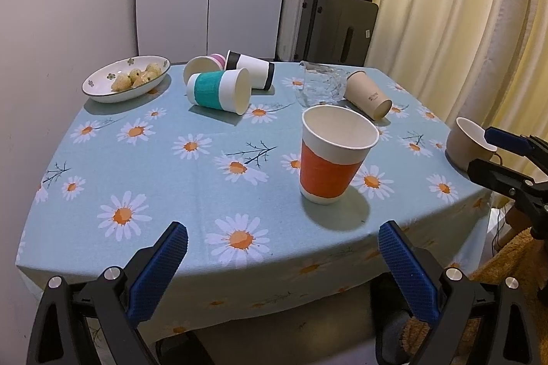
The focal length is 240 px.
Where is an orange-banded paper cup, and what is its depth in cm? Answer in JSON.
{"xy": [327, 165], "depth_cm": 22.0}
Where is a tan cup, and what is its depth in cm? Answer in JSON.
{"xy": [363, 92], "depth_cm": 41.3}
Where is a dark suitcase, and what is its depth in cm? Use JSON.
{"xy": [336, 27], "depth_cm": 114.2}
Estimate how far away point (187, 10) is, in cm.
124.8
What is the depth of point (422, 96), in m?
1.010
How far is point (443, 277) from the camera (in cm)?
6.3
